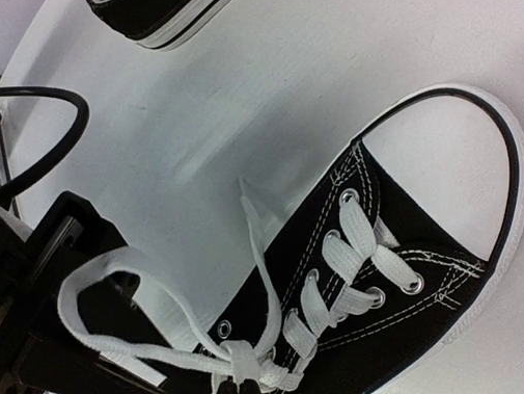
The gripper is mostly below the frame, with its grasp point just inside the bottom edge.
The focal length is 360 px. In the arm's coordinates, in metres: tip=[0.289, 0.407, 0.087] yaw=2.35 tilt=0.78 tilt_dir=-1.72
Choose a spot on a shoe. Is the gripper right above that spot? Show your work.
Shoe: pixel (396, 250)
Spot straight below the gripper: (298, 358)
Error right in the image ≈ 0.036 m
Error up in the image ≈ 0.041 m
Image right, in the arm's axes = (cos(yaw), sin(yaw)) = (cos(2.35), sin(2.35)) = (-0.703, 0.711)
Image up, in the arm's axes = (-sin(yaw), cos(yaw)) = (-0.711, -0.703)
Move = error right * image right + error up * image up = 0.036 * (-0.703, 0.711) + 0.041 * (-0.711, -0.703) = (-0.054, -0.003) m
Target = tip + move = (0.289, 0.407) + (-0.054, -0.003) = (0.235, 0.404) m
Distance to move = sqrt((-0.054)^2 + (-0.003)^2) = 0.054 m
Lined up (within 0.02 m)? 0.054 >= 0.02, so no
